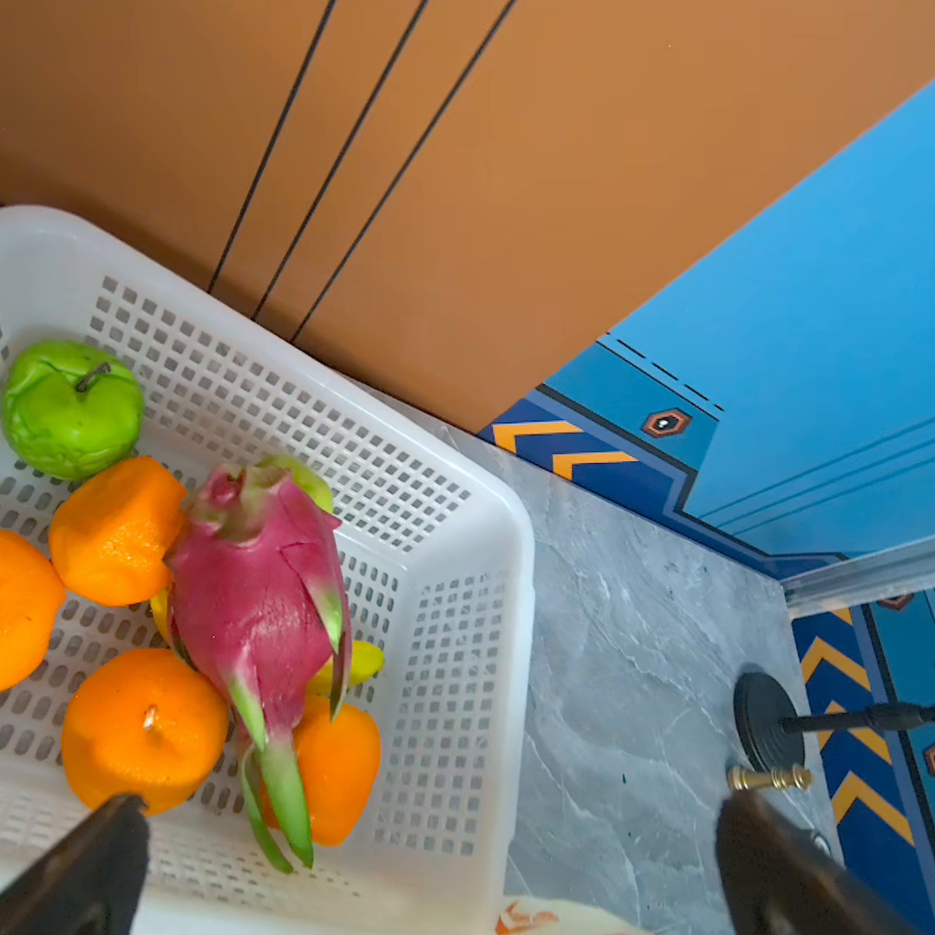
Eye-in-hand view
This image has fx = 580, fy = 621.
<question>Looking from the camera, where would a wedge on the pink dragon fruit at pixel x=263, y=595 stop it from drifting sideways into the green apple at pixel x=72, y=419, left or right?</question>
<answer>left</answer>
<question>If this photo were rotated 90 degrees clockwise, would the green apple at pixel x=72, y=419 end up below or above the pink dragon fruit at pixel x=263, y=595?</question>
<answer>above</answer>
